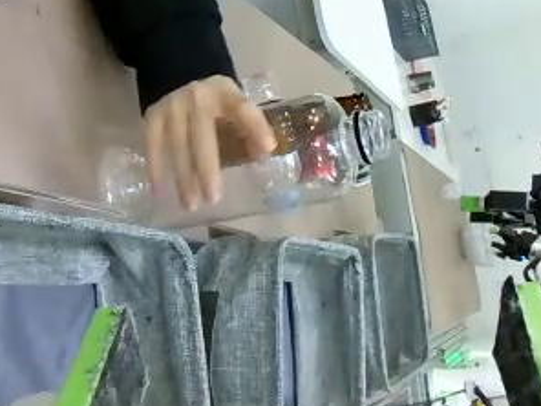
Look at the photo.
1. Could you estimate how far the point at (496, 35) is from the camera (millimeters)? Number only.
3558
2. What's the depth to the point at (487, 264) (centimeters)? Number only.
315.3
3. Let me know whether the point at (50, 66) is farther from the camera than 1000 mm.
No
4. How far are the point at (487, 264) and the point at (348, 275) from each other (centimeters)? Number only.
254.9
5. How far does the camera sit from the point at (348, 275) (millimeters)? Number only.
808
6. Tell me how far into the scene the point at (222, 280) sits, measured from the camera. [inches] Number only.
22.1
